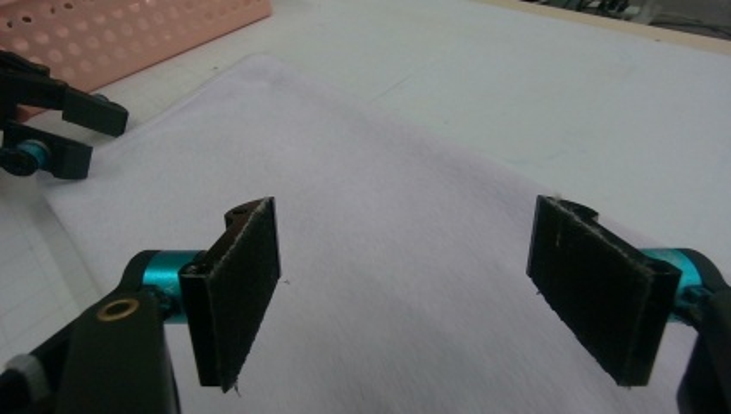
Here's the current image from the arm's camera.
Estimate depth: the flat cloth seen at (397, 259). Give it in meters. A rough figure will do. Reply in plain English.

The distance from the camera to the flat cloth seen at (397, 259) is 0.19 meters.

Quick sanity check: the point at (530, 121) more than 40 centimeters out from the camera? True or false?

False.

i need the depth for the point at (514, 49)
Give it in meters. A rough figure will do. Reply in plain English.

The point at (514, 49) has a depth from the camera of 0.32 meters.

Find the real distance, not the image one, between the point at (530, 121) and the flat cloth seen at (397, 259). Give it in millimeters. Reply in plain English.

The flat cloth seen at (397, 259) lies at a distance from the point at (530, 121) of about 141 millimeters.

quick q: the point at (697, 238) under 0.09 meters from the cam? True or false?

False.

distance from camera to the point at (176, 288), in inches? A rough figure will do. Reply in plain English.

The point at (176, 288) lies at roughly 3 inches from the camera.

